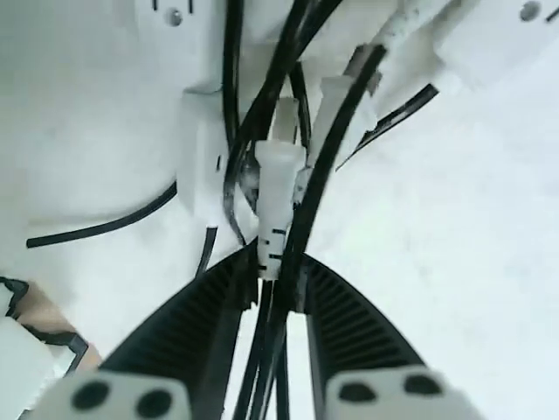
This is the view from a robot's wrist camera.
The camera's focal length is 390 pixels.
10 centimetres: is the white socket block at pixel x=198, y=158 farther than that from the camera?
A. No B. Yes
B. Yes
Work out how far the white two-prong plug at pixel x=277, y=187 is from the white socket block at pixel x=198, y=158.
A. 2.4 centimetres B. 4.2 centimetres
B. 4.2 centimetres
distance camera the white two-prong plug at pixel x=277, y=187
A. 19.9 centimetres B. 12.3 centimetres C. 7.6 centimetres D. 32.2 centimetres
B. 12.3 centimetres
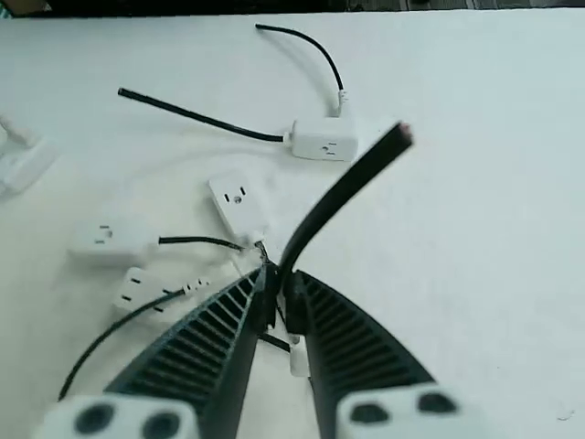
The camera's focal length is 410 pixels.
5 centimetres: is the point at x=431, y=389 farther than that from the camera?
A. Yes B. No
A. Yes
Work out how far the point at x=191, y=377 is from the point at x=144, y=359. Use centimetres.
1.2 centimetres
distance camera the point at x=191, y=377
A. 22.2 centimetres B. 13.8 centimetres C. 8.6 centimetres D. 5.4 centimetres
C. 8.6 centimetres
